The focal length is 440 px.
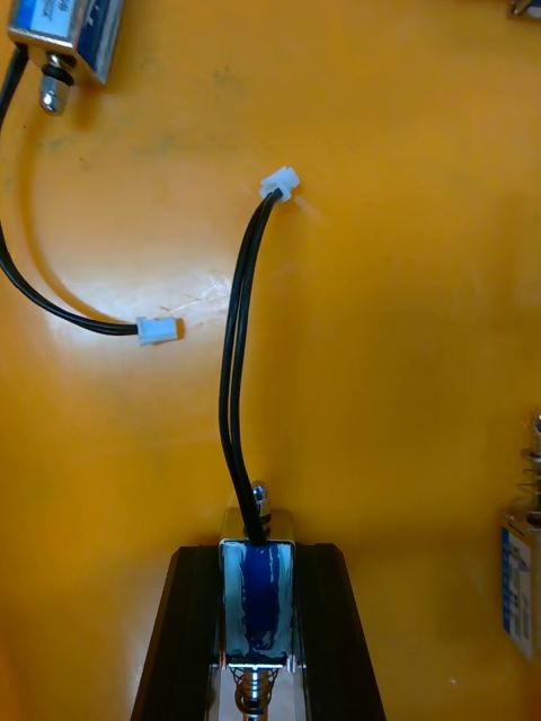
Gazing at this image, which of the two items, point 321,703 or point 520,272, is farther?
point 520,272

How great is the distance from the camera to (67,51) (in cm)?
8.3

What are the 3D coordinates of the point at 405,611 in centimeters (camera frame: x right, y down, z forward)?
(3.5, 6.3, 10.5)

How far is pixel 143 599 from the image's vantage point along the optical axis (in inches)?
4.20

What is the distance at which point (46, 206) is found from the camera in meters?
0.099

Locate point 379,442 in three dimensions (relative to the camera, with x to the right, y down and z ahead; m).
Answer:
(0.027, 0.021, 0.101)

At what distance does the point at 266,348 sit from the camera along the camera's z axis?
10.0 cm

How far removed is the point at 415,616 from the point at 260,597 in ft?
0.138

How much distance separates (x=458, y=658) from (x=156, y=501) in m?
0.082

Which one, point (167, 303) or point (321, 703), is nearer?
point (321, 703)

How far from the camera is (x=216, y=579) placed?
3.47 inches

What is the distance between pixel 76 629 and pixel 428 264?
0.397 feet

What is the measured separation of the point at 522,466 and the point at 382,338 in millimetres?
44

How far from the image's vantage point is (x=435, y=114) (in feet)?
0.310

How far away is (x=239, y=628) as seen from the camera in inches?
3.52

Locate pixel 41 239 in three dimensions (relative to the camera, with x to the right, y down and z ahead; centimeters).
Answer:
(-4.9, -2.5, 10.0)

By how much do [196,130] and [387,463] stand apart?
8.6 cm

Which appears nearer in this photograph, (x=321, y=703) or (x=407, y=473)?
(x=321, y=703)

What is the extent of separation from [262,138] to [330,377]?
5.5cm

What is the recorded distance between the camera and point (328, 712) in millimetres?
61

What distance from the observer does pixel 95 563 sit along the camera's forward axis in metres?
0.106
